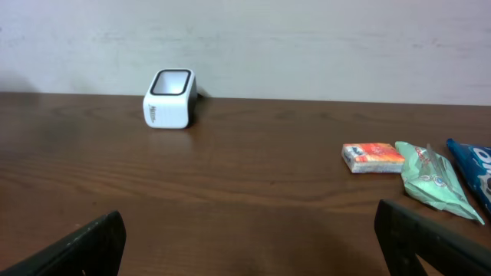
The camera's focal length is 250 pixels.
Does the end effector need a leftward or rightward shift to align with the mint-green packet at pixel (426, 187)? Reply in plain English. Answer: In this image, the mint-green packet at pixel (426, 187) sits on the gripper's right.
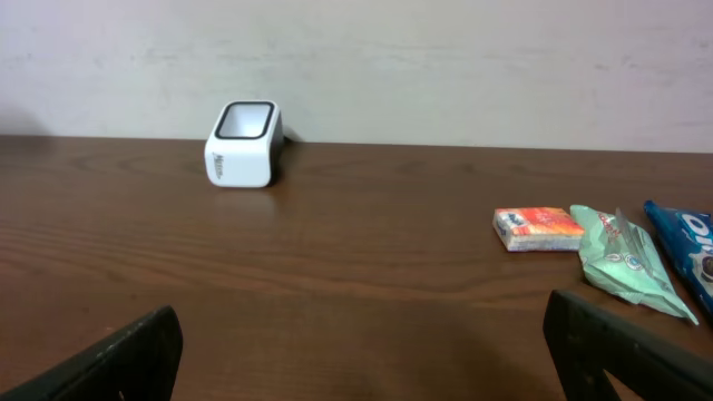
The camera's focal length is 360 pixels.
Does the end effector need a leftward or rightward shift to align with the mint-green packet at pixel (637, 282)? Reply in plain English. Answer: In this image, the mint-green packet at pixel (637, 282) sits on the gripper's right.
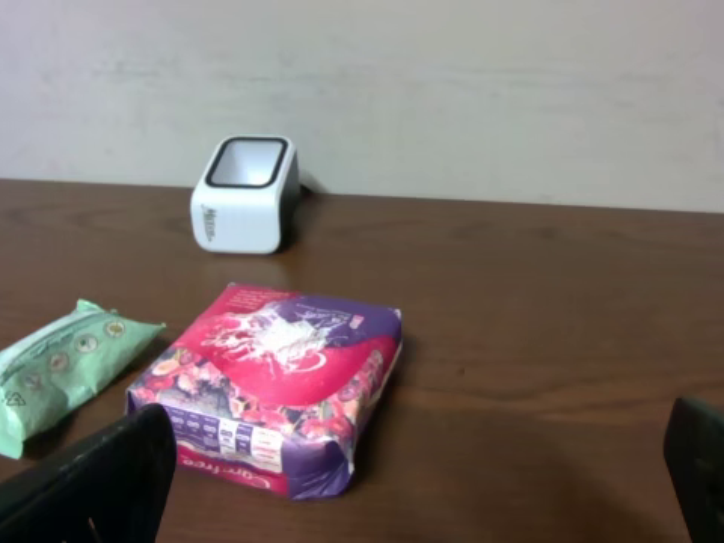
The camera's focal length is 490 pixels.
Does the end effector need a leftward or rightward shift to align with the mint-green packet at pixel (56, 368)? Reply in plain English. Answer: In this image, the mint-green packet at pixel (56, 368) sits on the gripper's left.
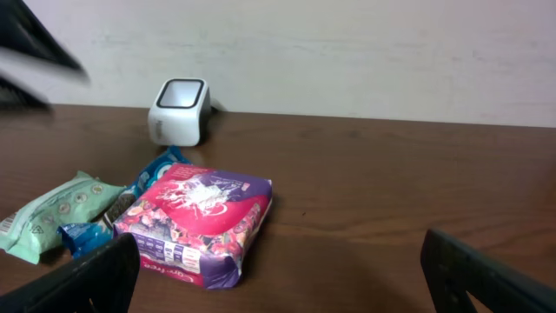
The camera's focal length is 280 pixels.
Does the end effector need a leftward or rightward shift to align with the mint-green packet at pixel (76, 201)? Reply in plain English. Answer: In this image, the mint-green packet at pixel (76, 201) sits on the gripper's left.
